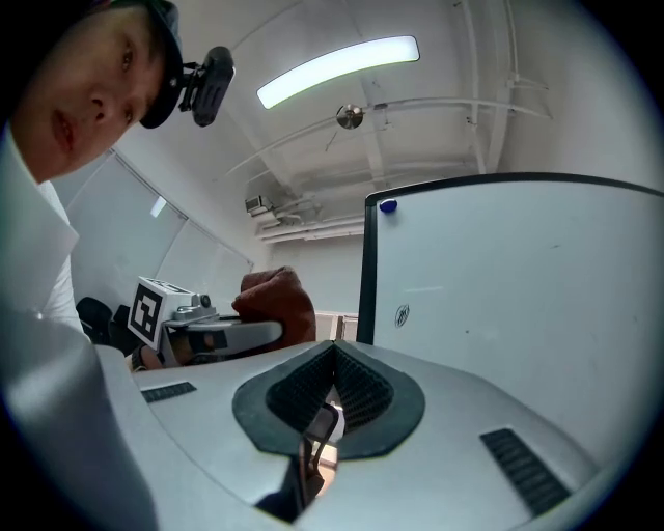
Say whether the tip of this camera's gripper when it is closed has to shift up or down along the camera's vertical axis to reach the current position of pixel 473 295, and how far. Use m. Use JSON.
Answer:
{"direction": "up", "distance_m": 0.021}

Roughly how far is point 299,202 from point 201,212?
4.427 feet

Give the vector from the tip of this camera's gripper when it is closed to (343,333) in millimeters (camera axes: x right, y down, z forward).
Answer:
(127, 800, 1760)

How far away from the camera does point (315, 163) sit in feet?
6.770

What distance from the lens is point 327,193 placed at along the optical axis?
2.418m

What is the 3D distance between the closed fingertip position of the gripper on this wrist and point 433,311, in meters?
0.122

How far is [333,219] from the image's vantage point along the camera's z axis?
6.403ft

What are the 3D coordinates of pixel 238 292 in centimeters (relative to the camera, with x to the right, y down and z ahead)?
(-143.7, 41.8, 212.2)

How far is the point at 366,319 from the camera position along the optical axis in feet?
0.593

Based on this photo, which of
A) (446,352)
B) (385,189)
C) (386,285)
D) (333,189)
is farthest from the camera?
(333,189)

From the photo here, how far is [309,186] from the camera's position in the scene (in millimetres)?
2435

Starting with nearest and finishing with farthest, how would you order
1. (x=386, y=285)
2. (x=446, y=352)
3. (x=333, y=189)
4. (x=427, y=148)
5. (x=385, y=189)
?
1. (x=446, y=352)
2. (x=386, y=285)
3. (x=427, y=148)
4. (x=385, y=189)
5. (x=333, y=189)

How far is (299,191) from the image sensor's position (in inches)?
99.62

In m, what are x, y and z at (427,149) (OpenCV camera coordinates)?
(1.177, -1.451, 1.542)

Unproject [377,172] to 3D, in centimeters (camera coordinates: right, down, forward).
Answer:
(57.5, -124.2, 189.8)

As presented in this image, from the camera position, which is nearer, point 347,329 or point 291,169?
point 347,329

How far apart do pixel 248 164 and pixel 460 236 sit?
2946mm

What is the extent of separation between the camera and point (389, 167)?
1895 millimetres

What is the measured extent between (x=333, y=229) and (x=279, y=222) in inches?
38.95

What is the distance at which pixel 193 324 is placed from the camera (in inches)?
5.29

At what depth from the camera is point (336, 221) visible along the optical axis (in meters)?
1.925

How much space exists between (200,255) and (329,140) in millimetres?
2189

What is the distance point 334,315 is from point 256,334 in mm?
1891

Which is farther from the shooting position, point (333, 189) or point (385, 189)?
point (333, 189)

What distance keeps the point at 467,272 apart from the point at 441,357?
0.098m

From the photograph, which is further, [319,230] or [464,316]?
[319,230]

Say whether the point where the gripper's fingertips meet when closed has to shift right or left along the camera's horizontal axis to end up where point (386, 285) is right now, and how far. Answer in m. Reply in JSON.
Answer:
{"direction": "right", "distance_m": 0.071}
